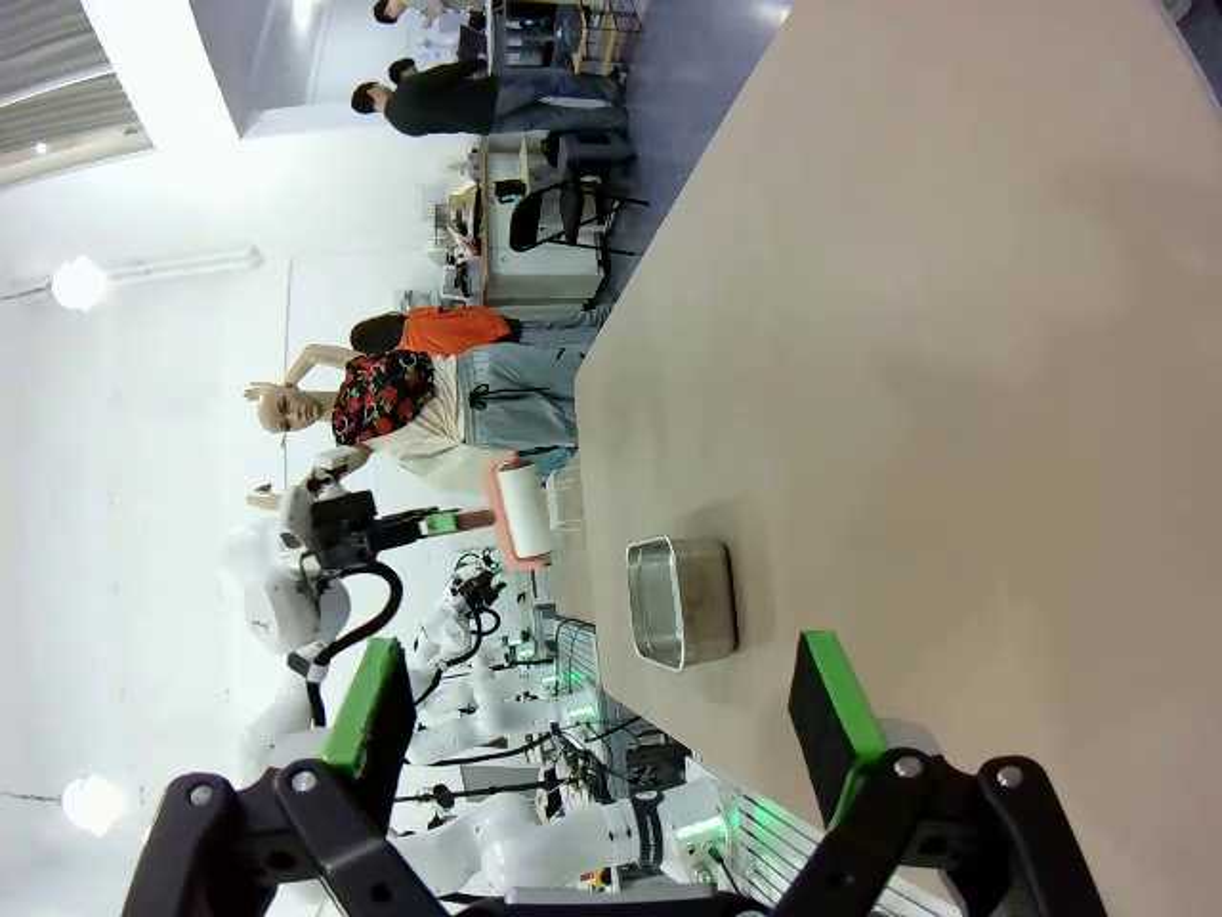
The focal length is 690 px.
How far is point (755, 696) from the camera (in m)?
0.580
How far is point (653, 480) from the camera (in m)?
0.840
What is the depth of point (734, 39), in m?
2.303
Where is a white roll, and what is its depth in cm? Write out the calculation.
Location: (524, 501)
Opposite edges: (516, 469), (535, 554)
Apparent size = √((535 − 516)² + (554 − 469)²) = 87 px
Actual size ≈ 9.7 cm
Distance from the camera = focal length × actual size ÷ apparent size = 690 × 9.7 ÷ 87 = 76.9 cm
